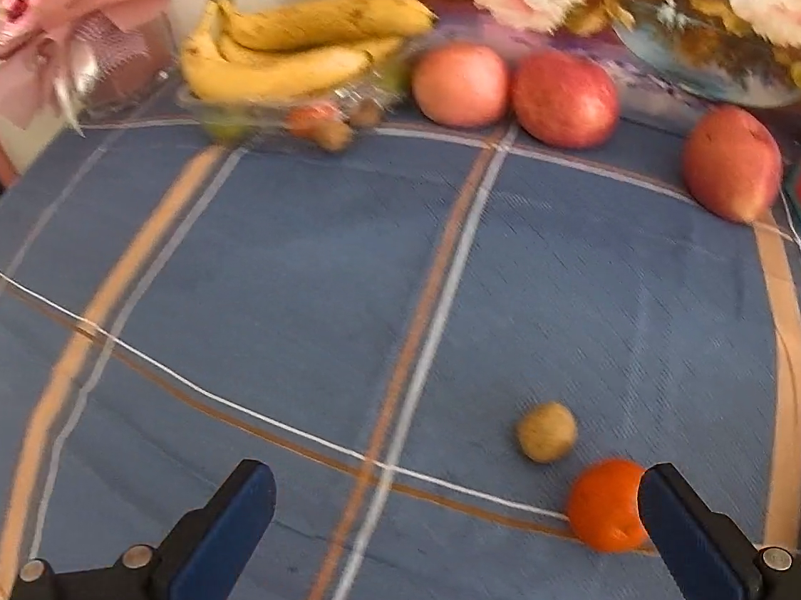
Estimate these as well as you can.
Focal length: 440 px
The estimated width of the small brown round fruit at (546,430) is 25 millimetres.
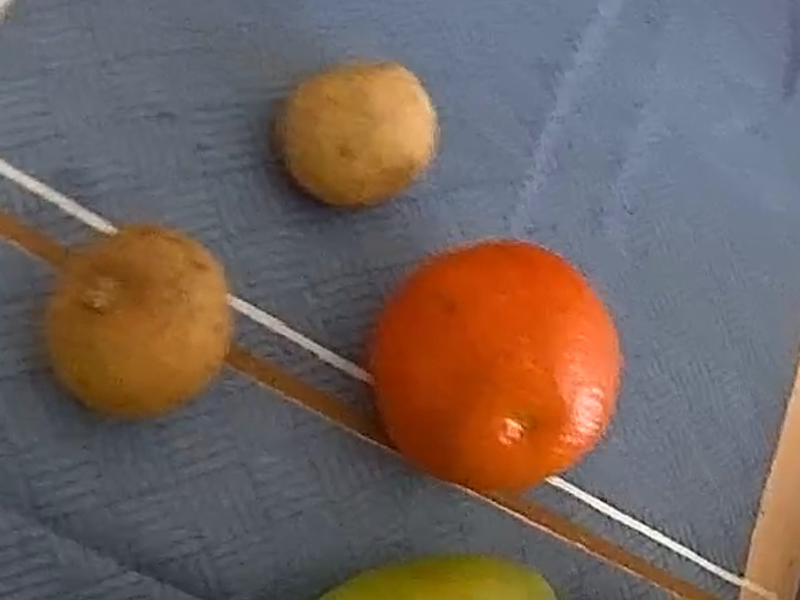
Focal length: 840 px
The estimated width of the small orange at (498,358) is 37 millimetres.
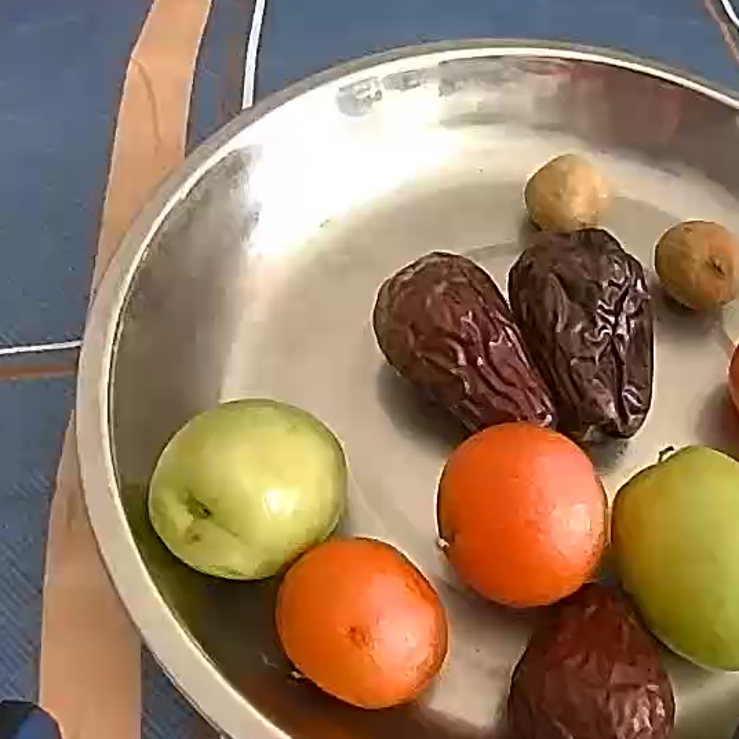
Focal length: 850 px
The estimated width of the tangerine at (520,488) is 35 millimetres.
